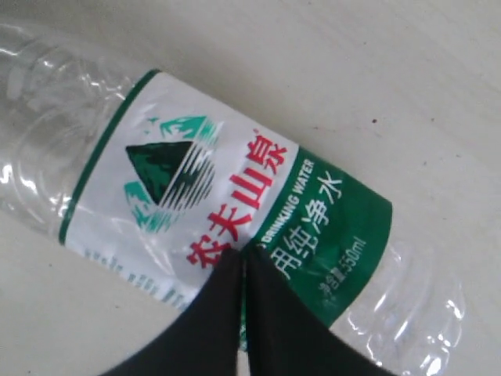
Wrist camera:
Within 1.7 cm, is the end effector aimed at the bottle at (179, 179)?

no

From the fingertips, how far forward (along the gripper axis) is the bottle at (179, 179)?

About 0.8 cm along the axis.

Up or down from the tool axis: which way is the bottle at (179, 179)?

It's up in the gripper's frame.

